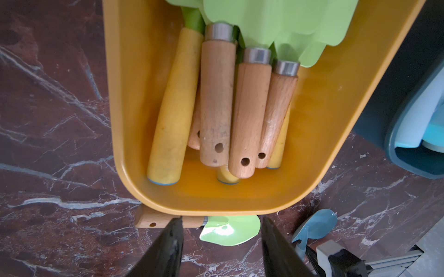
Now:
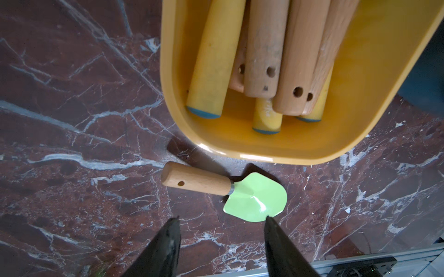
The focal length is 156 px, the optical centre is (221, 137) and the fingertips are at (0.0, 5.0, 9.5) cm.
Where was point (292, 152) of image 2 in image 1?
[253, 201]
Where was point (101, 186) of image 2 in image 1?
[81, 222]
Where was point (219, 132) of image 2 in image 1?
[180, 190]
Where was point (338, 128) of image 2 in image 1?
[296, 174]
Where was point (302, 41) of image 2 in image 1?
[245, 123]
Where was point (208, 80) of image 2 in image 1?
[162, 157]
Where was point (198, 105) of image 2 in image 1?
[155, 177]
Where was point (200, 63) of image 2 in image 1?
[156, 141]
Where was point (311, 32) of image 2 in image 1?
[252, 116]
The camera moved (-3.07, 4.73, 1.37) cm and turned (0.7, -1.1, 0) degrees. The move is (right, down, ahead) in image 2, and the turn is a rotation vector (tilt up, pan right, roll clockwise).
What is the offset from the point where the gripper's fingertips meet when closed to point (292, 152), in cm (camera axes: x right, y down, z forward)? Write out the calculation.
Same point in image 1: (253, 201)
Lens distortion: small
Without the rotation = (253, 201) rotated by (-0.7, 1.1, 0) degrees = (256, 204)
Shift in y = 204 - 152 = 52 px
Pixels from centre = 204 - 137 = 67 px
Depth = (focal length × move down - pixels from centre × move ahead) / shift = (156 × 4.73 - 67 × 1.37) / 52 = (737.88 - 91.79) / 52 = 646.09 / 52 = 12.4 cm
Right of the camera = (x - centre x) × depth / focal length = (292 - 221) × 12.4 / 156 = 5.6 cm
Down from the camera = (y - centre y) × depth / focal length = (152 - 137) × 12.4 / 156 = 1.2 cm
Offset = (right, down, depth) - fingertips = (5.6, 1.2, 12.4) - (0.0, 5.0, 9.5) = (5.6, -3.8, 2.9) cm
Is that point where the fingertips would close? no
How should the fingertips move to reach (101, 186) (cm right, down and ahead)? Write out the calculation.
Same point in image 1: (81, 222)
Lens distortion: small
Without the rotation = (81, 222) rotated by (-0.7, 1.1, 0) degrees = (85, 223)
Shift in y = 223 - 186 = 37 px
Pixels from centre = 223 - 137 = 86 px
Depth = (focal length × move down - pixels from centre × move ahead) / shift = (156 × 4.73 - 86 × 1.37) / 37 = (737.88 - 117.82) / 37 = 620.06 / 37 = 16.8 cm
Right of the camera ≈ -12.9 cm
Down from the camera ≈ 4.9 cm
Offset = (right, down, depth) - fingertips = (-12.9, 4.9, 16.8) - (0.0, 5.0, 9.5) = (-12.9, -0.1, 7.3) cm
Is that point where the fingertips would close? no
